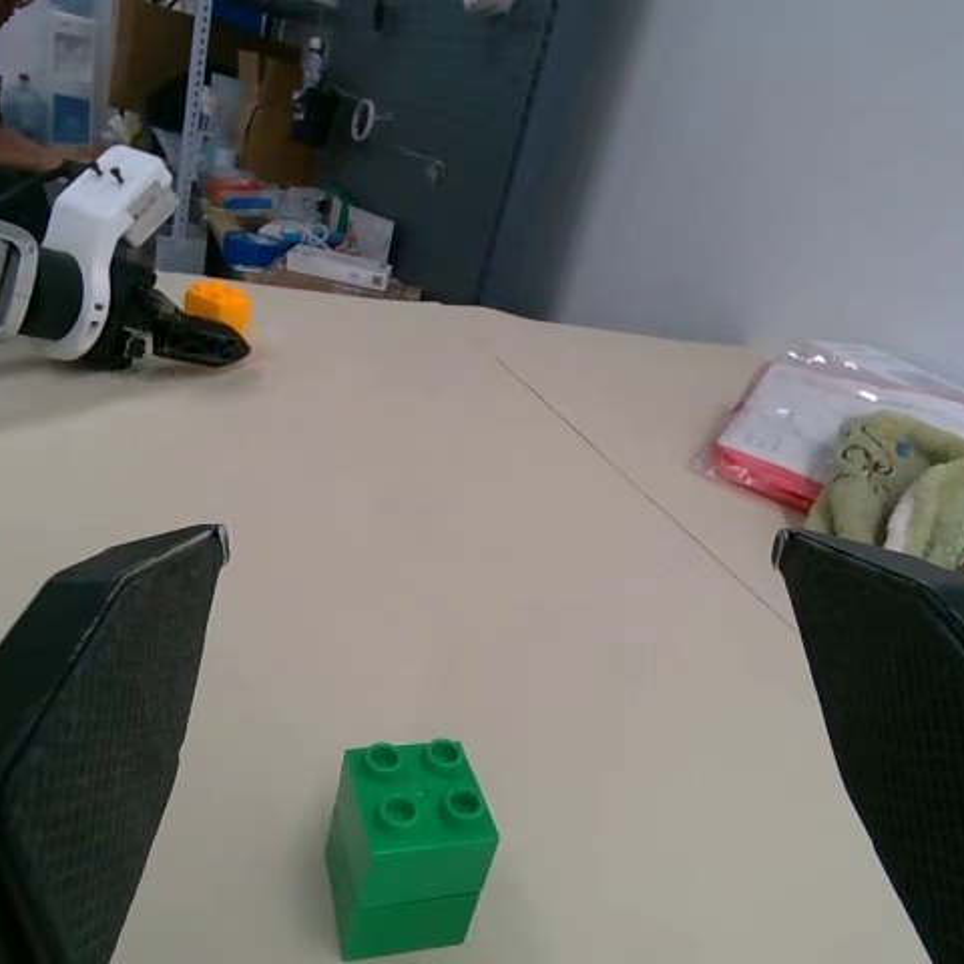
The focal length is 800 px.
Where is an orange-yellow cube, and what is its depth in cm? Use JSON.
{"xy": [221, 302], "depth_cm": 49.3}
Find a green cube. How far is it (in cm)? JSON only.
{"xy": [410, 842], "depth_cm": 17.9}
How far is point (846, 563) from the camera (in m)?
0.09
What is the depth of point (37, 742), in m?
0.06
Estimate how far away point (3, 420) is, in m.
0.38
